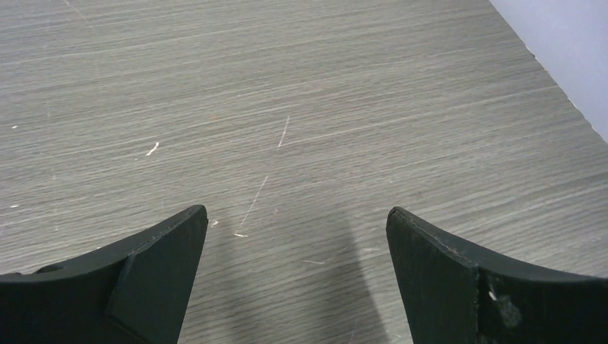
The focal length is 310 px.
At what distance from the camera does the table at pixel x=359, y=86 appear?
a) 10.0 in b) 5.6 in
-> a)
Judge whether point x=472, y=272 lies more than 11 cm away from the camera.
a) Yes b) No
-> b)
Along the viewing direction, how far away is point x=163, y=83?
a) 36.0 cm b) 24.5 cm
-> b)
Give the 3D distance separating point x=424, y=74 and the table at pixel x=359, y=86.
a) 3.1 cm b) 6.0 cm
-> b)
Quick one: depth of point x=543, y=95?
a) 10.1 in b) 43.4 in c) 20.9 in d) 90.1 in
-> a)
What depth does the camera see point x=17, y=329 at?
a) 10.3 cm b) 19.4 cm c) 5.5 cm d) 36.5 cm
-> c)
